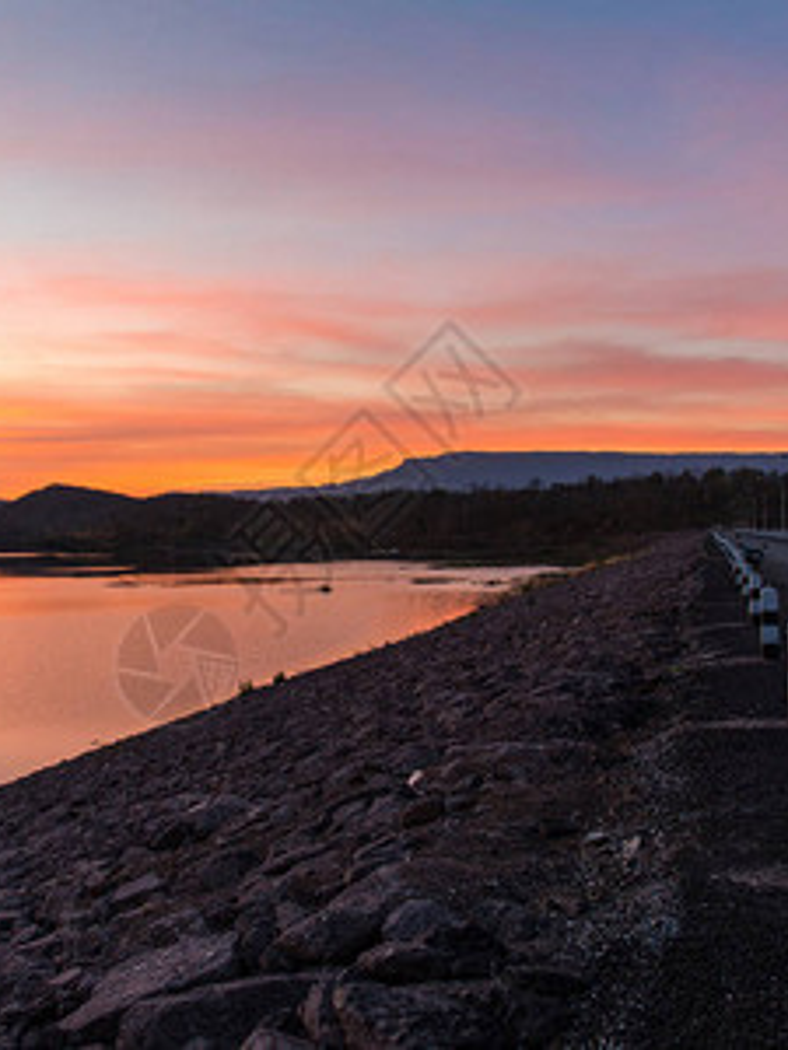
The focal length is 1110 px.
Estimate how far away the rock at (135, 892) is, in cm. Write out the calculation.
Opposite edges: (109, 904), (162, 878)
Physical span ≈ 38.4 cm
Span in pixels = √((162 − 109)² + (904 − 878)²) = 59 px
Distance = focal length × physical span / span in pixels = 1110 × 38.4 / 59 = 722.4 cm
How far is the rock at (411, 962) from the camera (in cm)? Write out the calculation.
Opposite edges: (353, 965), (455, 961)
Physical span ≈ 38.0 cm
Span in pixels = √((455 − 353)² + (965 − 961)²) = 102 px
Distance = focal length × physical span / span in pixels = 1110 × 38.0 / 102 = 413.5 cm
